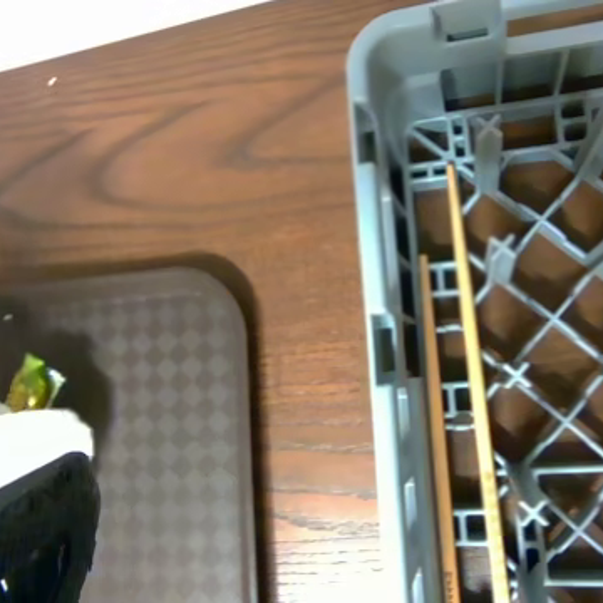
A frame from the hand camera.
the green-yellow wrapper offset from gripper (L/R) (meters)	0.210 left
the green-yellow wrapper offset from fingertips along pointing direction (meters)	0.227
